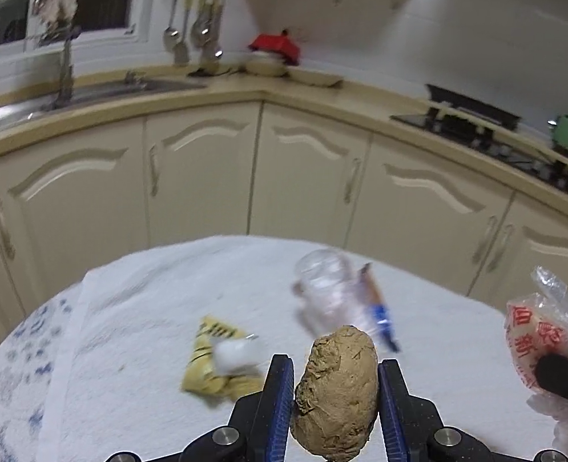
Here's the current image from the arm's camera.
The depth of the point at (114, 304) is 11.4 inches.
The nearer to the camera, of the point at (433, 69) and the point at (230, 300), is the point at (230, 300).
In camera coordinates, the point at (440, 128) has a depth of 37.9 inches.
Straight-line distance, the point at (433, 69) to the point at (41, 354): 57.3 inches.
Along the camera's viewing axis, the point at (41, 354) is 9.0 inches out.
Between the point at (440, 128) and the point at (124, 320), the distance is 38.2 inches.
